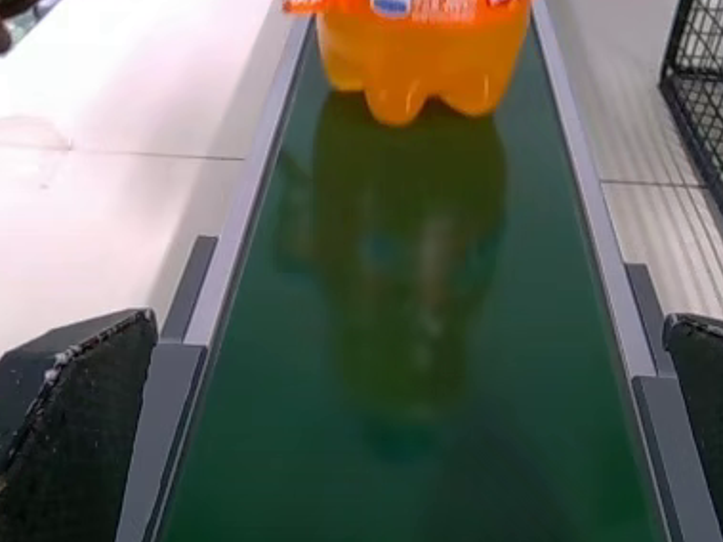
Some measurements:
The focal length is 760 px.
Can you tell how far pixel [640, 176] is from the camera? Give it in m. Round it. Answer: 0.33 m
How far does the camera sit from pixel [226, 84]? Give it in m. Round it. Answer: 0.42 m
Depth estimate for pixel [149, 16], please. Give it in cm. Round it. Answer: 49 cm
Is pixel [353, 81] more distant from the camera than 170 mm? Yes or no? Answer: yes
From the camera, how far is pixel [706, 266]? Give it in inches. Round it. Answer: 11 in
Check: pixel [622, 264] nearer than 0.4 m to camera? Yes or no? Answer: yes
